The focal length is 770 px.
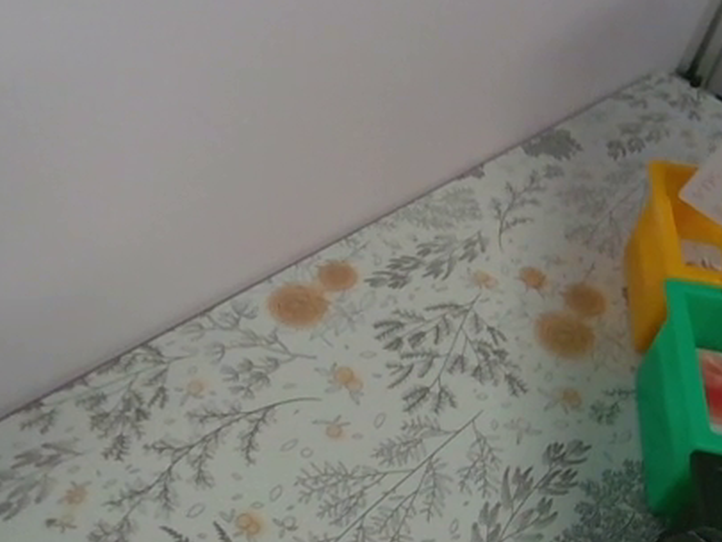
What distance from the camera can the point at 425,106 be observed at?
554 millimetres

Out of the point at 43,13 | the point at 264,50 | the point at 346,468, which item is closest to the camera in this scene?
the point at 43,13

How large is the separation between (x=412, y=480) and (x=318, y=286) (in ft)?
0.521

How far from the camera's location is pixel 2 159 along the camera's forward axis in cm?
33.5

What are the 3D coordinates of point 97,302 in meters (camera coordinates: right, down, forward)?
(-0.154, 0.018, 0.437)

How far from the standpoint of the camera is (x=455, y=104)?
58.1 cm

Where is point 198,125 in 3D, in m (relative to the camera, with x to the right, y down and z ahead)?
(-0.087, -0.078, 0.409)

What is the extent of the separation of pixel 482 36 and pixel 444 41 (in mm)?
42

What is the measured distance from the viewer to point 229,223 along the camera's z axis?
1.570ft

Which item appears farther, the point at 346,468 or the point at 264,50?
the point at 346,468

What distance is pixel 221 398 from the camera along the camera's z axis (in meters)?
0.462

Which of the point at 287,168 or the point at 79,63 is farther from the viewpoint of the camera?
the point at 287,168

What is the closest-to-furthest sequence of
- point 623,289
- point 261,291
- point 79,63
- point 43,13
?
point 43,13 < point 79,63 < point 261,291 < point 623,289

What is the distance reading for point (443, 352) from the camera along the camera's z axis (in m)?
0.510

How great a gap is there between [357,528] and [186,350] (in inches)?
6.21

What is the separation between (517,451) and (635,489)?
0.068 meters

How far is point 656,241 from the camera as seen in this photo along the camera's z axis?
505 millimetres

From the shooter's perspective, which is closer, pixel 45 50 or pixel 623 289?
pixel 45 50

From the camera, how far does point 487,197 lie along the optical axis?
2.080 feet

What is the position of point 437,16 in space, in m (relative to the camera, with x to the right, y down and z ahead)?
(0.047, -0.161, 0.501)

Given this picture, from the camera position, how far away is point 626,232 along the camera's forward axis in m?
0.621

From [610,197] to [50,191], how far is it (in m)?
0.455

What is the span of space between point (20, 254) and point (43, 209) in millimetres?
27
